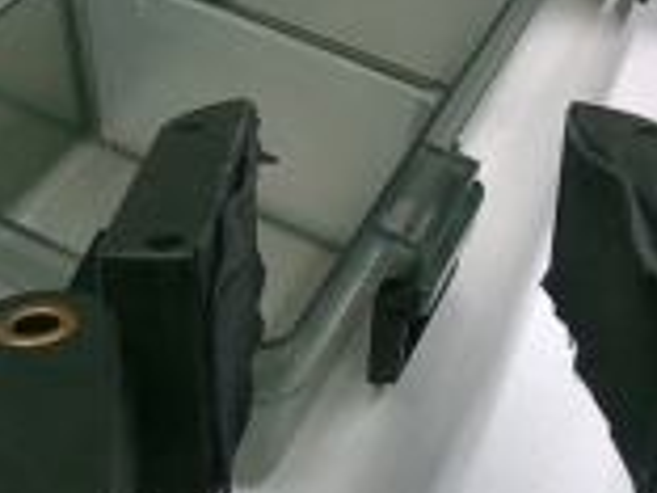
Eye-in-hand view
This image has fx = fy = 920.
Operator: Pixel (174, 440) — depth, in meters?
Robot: Approx. 0.075 meters.
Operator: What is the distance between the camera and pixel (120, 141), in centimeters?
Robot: Approx. 17.2 centimeters.
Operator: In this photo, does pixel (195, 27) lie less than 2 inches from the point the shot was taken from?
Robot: No.
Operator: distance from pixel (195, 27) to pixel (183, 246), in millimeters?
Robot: Approx. 79 millimeters.
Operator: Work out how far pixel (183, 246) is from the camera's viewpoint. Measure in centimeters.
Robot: Approx. 7.1 centimeters.
